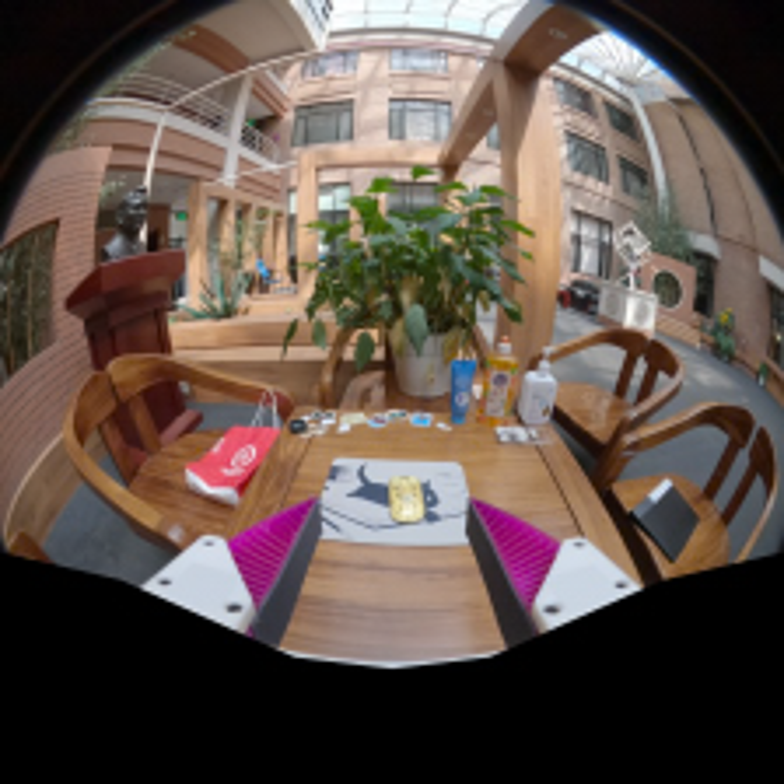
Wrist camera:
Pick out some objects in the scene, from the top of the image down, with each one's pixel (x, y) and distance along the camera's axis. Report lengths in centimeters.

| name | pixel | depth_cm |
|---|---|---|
| white cube sculpture | [628, 309] | 416.3 |
| blue tube | [460, 369] | 69.6 |
| yellow liquid bottle | [502, 369] | 67.3 |
| wooden chair | [365, 386] | 135.3 |
| white pump bottle | [537, 400] | 70.4 |
| wooden chair | [596, 418] | 107.8 |
| red paper bag | [225, 470] | 71.8 |

